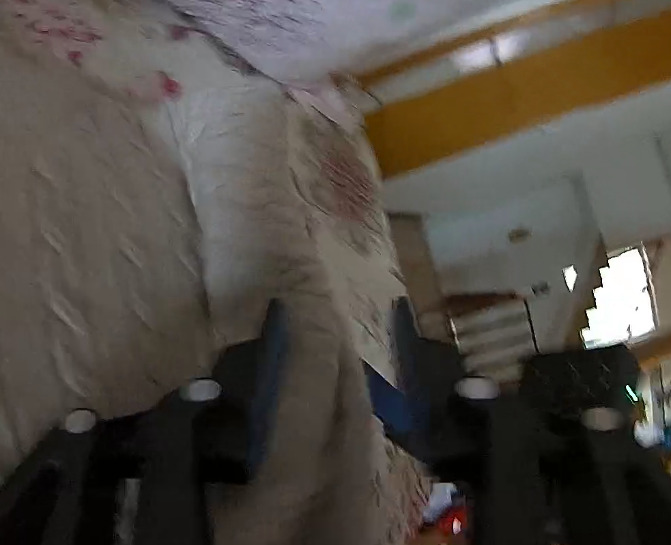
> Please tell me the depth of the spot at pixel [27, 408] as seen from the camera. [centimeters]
10.4 cm
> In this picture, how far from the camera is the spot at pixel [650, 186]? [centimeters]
321.4 cm
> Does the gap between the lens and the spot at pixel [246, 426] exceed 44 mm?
yep
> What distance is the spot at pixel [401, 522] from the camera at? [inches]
13.0 in
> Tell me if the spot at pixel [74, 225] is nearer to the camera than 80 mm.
nope
